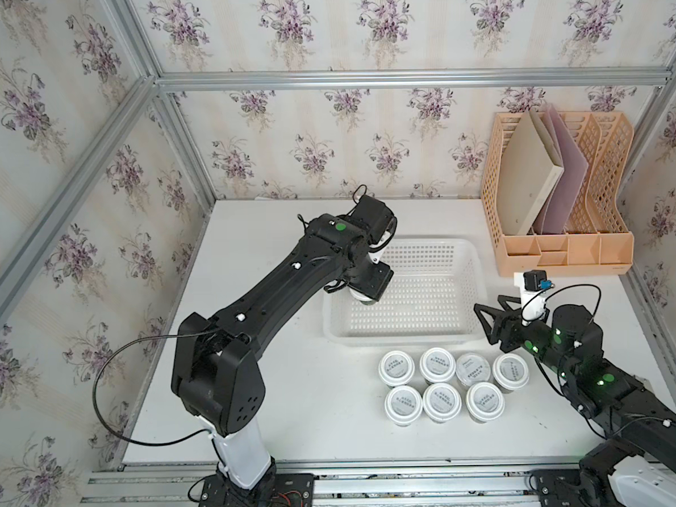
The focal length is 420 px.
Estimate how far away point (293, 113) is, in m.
1.057
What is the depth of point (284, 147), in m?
1.153
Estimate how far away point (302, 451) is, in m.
0.863
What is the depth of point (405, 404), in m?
0.790
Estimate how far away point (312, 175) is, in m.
1.215
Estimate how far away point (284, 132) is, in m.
1.113
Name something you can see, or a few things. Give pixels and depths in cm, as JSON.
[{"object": "beige folder", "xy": [531, 153], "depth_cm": 95.9}, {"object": "aluminium mounting rail", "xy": [624, 500], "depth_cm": 62.3}, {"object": "purple folder", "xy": [553, 213], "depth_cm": 105.4}, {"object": "peach plastic file organizer", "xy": [551, 182], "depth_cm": 90.1}]
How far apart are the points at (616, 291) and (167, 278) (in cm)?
111.6
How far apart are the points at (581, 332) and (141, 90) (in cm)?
98.0
